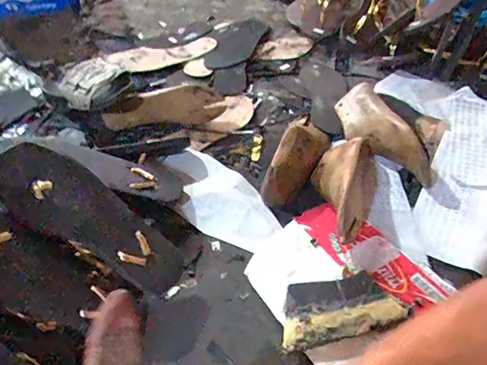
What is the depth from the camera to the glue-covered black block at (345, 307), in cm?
52.5
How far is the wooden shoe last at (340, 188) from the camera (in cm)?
63.8
